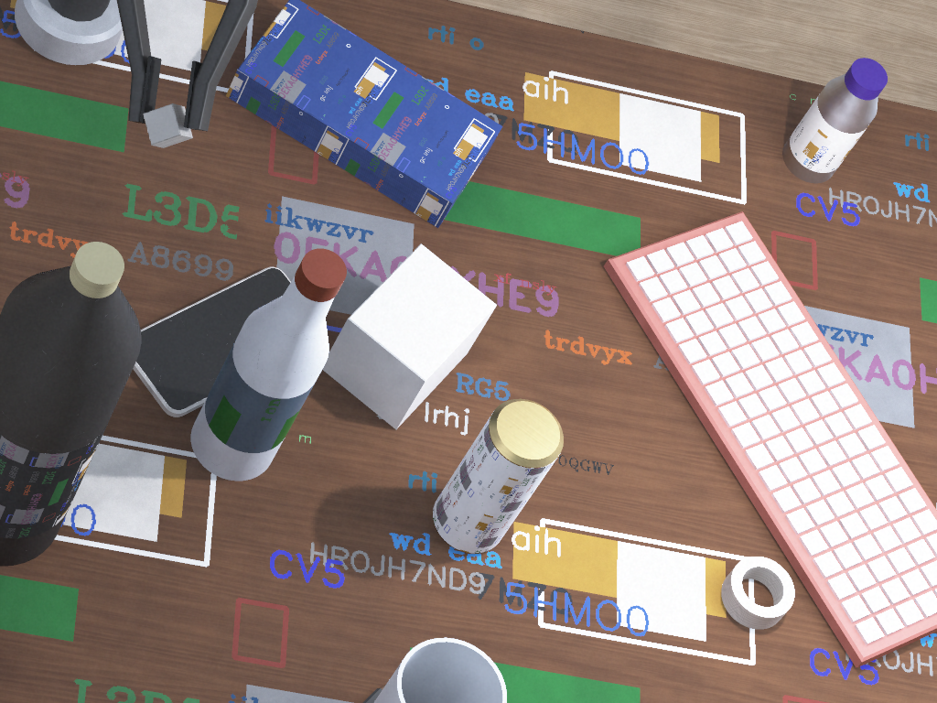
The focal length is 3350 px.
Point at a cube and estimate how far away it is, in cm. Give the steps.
Pixel: (166, 125)
Endpoints: (162, 107), (173, 144)
Size in the image = sqrt((173 - 162)^2 + (144 - 107)^2) = 39 px
Real size: about 2.3 cm
Depth = focal length * real size / size in the image = 3350 * 2.3 / 39 = 197.6 cm
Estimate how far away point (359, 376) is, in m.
2.365
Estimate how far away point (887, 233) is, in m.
2.618
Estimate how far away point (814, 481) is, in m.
2.453
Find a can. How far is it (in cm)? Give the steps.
Pixel: (498, 476)
Endpoints: (465, 455), (529, 497)
Size in the image = sqrt((529 - 465)^2 + (497 - 455)^2) = 77 px
Real size: about 5.2 cm
Depth = focal length * real size / size in the image = 3350 * 5.2 / 77 = 226.2 cm
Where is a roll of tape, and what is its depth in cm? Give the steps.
Pixel: (747, 607)
Endpoints: (732, 617), (782, 568)
Size in the image = sqrt((782 - 732)^2 + (617 - 568)^2) = 70 px
Real size: about 5.3 cm
Depth = focal length * real size / size in the image = 3350 * 5.3 / 70 = 253.6 cm
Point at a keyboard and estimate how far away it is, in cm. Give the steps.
Pixel: (791, 430)
Endpoints: (674, 236), (925, 635)
Size in the image = sqrt((925 - 674)^2 + (635 - 236)^2) = 471 px
Real size: about 35.8 cm
Depth = focal length * real size / size in the image = 3350 * 35.8 / 471 = 254.6 cm
